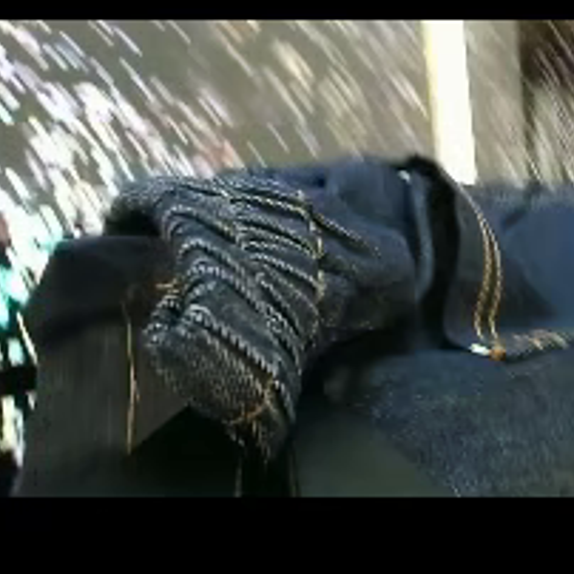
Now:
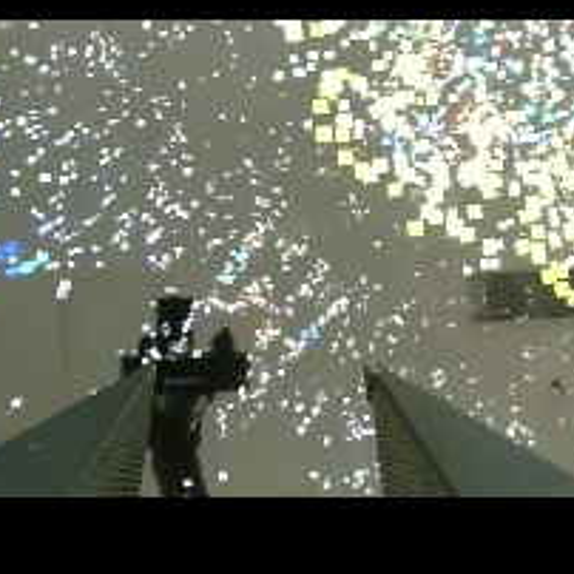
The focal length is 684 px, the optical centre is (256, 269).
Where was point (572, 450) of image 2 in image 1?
out of view
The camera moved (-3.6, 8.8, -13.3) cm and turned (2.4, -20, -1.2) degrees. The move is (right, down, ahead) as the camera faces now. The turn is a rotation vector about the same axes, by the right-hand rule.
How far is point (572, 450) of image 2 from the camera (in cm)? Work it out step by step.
In image 1: out of view, so can't triangulate
Estimated depth ≈ 42.6 cm
